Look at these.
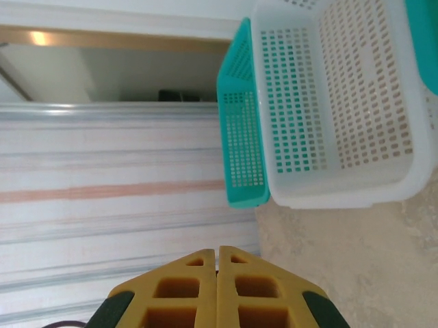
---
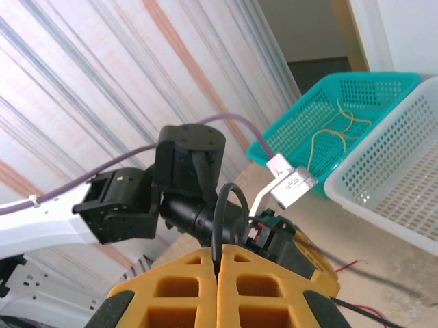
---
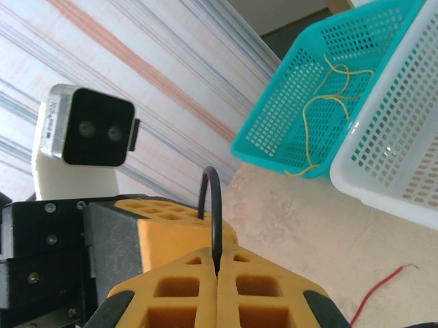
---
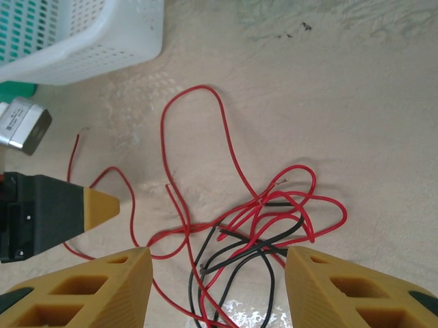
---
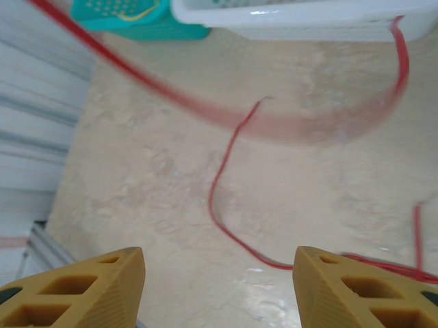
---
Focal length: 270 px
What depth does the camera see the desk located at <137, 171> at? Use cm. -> 43.7
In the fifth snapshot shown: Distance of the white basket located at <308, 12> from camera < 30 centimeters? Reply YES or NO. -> YES
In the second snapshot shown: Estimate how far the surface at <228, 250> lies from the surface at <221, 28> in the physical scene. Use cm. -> 80.8
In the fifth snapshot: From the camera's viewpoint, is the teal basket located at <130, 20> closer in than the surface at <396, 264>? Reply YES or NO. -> NO
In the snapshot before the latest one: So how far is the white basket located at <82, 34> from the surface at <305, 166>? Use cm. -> 21.2
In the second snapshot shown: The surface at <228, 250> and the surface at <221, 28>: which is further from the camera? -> surface at <221, 28>
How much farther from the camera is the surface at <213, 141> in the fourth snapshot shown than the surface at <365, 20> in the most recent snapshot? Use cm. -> 9.9
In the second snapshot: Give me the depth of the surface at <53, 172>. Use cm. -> 66.3
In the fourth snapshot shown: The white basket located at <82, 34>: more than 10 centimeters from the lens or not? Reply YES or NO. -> YES
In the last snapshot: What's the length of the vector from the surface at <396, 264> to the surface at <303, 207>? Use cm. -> 8.9
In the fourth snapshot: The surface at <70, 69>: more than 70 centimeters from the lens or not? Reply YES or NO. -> NO
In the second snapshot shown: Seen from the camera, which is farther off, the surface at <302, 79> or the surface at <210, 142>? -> surface at <302, 79>
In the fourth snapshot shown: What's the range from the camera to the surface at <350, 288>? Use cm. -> 7.3
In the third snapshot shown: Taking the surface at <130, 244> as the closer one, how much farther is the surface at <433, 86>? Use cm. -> 27.9
